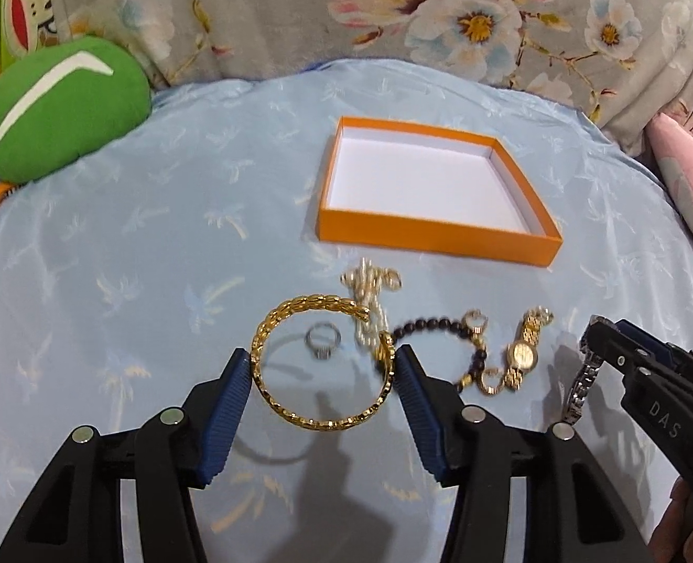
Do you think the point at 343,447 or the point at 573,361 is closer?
the point at 343,447

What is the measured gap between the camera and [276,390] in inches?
6.59

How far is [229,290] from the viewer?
211 millimetres

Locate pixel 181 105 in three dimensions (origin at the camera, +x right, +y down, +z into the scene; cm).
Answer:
(-25.8, -27.9, 40.6)

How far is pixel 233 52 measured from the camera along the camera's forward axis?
1.436 ft

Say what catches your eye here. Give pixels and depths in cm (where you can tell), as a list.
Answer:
- green plush cushion (57, 107)
- gold open bangle (314, 416)
- silver ring (321, 340)
- empty orange box (435, 235): 23.6 cm

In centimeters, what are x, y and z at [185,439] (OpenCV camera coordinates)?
(-3.8, 3.8, 6.4)

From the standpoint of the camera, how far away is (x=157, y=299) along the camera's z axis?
0.654 feet

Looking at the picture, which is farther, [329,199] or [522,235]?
[329,199]

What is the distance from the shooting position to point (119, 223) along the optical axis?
25.1 centimetres

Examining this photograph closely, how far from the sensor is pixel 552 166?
0.385 meters

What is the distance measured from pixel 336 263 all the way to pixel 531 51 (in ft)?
1.924

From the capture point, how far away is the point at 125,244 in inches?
9.16

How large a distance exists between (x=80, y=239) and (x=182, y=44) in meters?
0.424

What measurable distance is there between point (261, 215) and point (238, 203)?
3.2cm

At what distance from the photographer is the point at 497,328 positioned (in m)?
0.206

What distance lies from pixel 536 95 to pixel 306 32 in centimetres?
47.6

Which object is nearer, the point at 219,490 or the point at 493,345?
the point at 219,490
